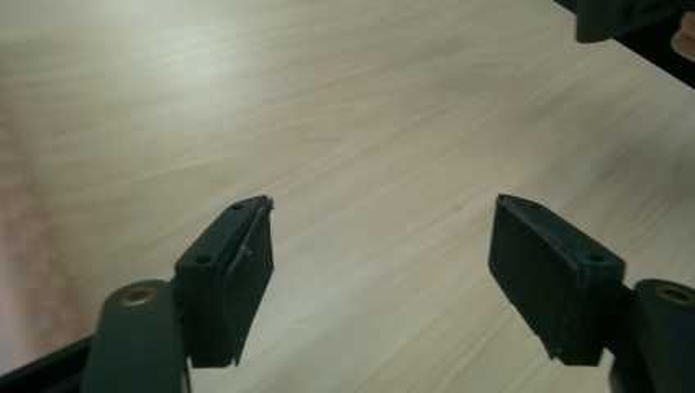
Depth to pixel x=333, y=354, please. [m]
0.173 m

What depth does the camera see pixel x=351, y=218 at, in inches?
8.6 in

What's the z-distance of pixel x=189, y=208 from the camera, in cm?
20.2 cm

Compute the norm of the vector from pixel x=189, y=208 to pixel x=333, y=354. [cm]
11.3 cm

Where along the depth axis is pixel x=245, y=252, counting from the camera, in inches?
3.0 in

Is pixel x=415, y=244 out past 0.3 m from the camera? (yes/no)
No

